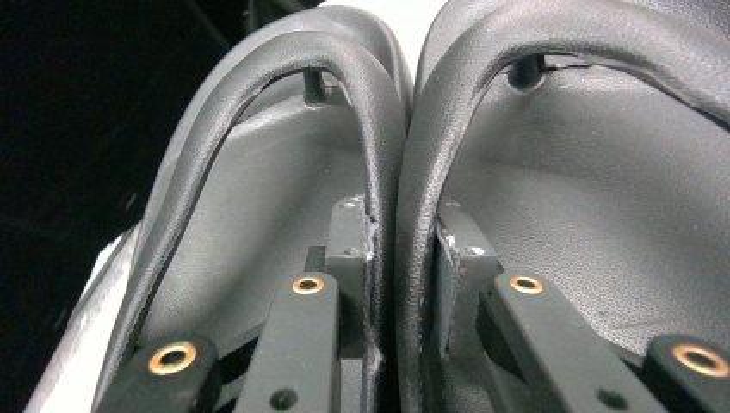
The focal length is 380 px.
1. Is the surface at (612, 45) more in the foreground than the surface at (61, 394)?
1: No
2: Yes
2
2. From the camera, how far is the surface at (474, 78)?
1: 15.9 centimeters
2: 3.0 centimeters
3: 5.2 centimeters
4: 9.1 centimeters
4
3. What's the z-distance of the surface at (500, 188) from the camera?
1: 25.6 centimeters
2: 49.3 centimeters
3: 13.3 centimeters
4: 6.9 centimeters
3
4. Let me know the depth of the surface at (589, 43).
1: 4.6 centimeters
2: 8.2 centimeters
2
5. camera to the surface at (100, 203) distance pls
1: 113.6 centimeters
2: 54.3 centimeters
1
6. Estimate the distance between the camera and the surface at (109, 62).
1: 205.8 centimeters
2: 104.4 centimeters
2
